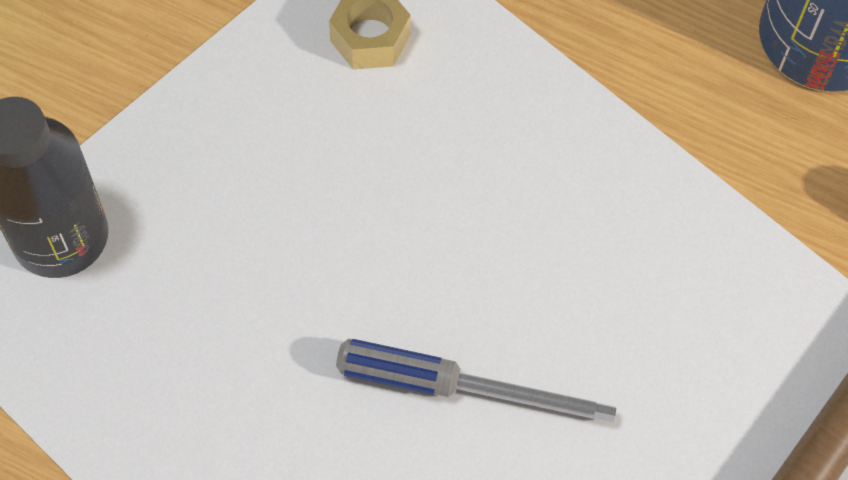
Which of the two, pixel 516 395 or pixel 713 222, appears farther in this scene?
pixel 713 222

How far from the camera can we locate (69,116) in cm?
84.2

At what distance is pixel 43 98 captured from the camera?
0.85 m

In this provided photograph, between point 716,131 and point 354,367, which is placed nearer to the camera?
point 354,367

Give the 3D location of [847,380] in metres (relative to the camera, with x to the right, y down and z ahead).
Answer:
(0.206, 0.068, 0.762)

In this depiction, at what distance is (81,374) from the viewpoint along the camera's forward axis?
0.78m

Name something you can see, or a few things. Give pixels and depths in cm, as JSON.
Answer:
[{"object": "bottle", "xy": [47, 194], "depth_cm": 72.9}, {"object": "nut", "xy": [370, 47], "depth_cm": 83.9}]

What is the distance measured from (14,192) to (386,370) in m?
0.20

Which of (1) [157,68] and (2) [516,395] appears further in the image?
(1) [157,68]

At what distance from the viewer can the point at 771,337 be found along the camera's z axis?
79.2cm

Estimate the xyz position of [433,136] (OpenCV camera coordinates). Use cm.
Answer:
(0.5, -5.5, 84.0)

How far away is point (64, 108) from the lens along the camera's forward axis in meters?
0.84

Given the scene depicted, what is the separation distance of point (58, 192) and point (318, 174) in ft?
0.49

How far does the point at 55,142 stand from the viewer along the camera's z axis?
2.384ft

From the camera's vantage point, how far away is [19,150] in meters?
0.70

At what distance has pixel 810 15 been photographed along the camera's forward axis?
803 mm

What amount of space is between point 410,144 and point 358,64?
5.5 cm

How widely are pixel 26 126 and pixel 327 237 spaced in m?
0.17
